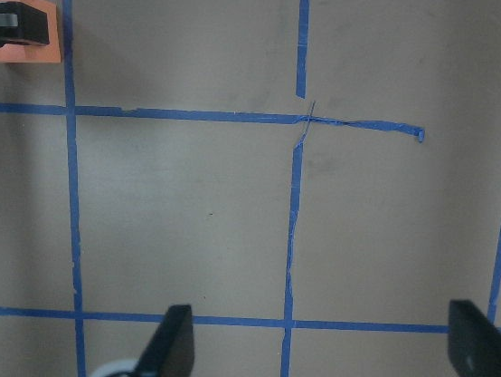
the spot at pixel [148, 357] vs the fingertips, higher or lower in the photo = Lower.
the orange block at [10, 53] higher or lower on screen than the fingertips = Higher.
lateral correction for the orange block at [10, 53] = Left.
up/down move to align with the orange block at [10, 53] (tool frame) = Up: 13.4 cm.
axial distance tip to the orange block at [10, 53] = 24.5 cm.
